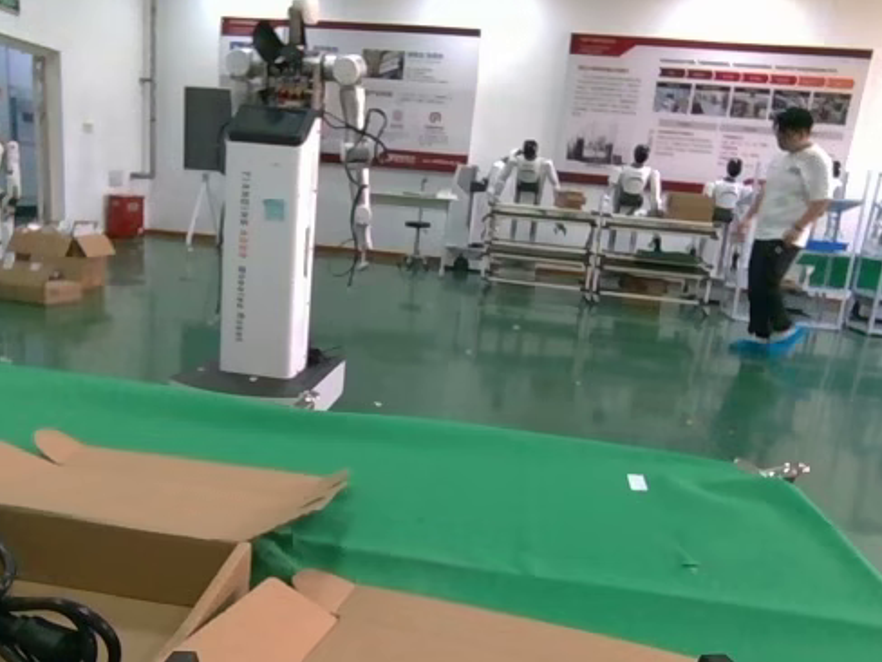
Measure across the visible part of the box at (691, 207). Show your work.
True size ~ 39.2 cm
Opposite edges: (667, 205), (713, 209)
Size in the image = sqrt((713 - 667)**2 + (209 - 205)**2) = 46 px
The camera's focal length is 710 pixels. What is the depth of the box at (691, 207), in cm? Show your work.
Depth = focal length * true size / size in the image = 710 * 39.2 / 46 = 605.0 cm
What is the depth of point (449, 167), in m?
6.719
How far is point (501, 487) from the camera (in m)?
0.667
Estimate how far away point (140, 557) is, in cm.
45.2
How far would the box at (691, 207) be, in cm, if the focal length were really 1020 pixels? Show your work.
Depth = focal length * true size / size in the image = 1020 * 39.2 / 46 = 869.2 cm
